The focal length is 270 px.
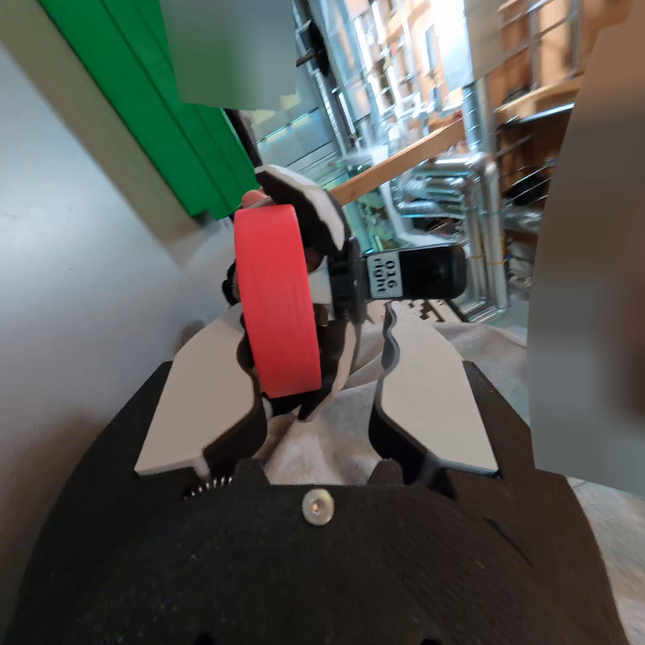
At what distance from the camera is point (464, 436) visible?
0.217ft

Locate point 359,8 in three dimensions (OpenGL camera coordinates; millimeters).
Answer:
(475, 3983, -3434)

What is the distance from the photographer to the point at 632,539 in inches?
6.60

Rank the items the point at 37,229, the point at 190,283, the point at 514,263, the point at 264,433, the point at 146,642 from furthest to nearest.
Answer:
the point at 514,263, the point at 190,283, the point at 37,229, the point at 264,433, the point at 146,642

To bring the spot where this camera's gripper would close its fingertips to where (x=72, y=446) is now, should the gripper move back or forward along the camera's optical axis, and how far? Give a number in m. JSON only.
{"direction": "back", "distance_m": 0.049}

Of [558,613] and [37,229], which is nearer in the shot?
[558,613]

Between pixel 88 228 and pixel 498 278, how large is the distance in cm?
324.6

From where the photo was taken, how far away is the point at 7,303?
10.0 centimetres

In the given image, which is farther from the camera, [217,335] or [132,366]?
[132,366]

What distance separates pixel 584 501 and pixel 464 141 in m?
3.598

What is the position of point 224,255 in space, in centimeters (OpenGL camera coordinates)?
(-15.0, 10.2, -41.5)

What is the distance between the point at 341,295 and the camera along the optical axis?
21.3cm

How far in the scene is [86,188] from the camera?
17.8 centimetres

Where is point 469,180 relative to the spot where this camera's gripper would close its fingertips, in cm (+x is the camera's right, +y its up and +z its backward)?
(135.2, 130.1, -234.7)

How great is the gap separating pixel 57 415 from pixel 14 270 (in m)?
0.062

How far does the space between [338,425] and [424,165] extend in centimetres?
335.1

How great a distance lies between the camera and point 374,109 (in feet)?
13.230

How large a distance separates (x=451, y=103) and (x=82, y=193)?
3.590 meters

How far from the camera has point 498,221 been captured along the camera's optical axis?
2.424 m

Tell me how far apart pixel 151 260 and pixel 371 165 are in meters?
4.797

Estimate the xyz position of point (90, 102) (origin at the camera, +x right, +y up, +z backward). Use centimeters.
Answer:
(-21.2, 20.1, -24.7)

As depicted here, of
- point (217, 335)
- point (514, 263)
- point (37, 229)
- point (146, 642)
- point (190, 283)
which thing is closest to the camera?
point (146, 642)

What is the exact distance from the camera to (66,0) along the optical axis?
0.251m

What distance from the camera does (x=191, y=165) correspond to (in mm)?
323

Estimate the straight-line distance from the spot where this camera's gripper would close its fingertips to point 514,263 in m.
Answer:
3.787

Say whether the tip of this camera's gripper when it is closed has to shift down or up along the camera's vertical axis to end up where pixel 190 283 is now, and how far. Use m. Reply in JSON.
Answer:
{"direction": "up", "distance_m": 0.027}

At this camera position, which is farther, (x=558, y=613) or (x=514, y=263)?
(x=514, y=263)
